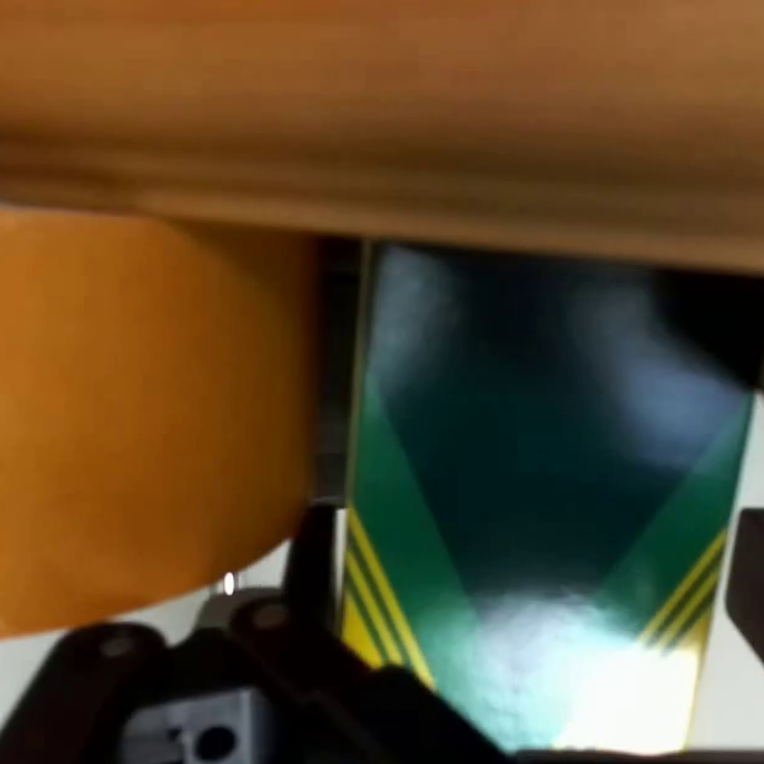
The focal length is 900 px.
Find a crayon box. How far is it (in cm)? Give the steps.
Location: (545, 457)
Edge pixels: (350, 487), (730, 522)
Span in pixels = sqrt((730 - 350)**2 + (522 - 487)**2) = 382 px
Actual span ~ 5.5 cm
Distance from the camera = focal length * actual span / span in pixels = 900 * 5.5 / 382 = 13.0 cm
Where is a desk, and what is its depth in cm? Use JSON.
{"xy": [361, 112], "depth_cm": 7.6}
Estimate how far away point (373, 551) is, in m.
0.136
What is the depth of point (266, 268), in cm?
11.3
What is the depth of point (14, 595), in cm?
10.1
